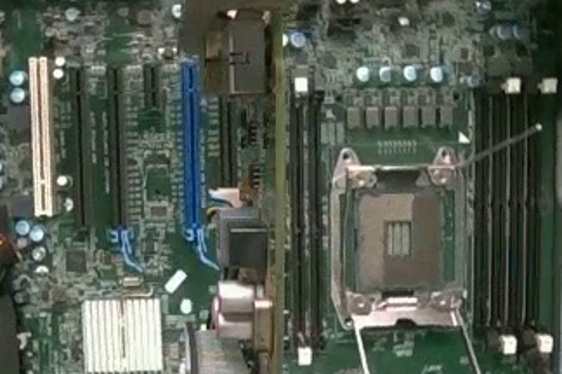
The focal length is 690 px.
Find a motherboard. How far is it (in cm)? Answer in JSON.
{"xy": [422, 141], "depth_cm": 38.4}
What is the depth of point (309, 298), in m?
0.386
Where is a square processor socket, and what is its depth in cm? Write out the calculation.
Position in the image: (399, 245)
Edge pixels: (398, 167), (398, 322)
Apparent span = 322 − 167 = 155 px
Physical span ≈ 8.7 cm
Distance = focal length × physical span / apparent span = 690 × 8.7 / 155 = 38.7 cm
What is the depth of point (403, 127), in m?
0.383
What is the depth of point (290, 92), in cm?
37.5
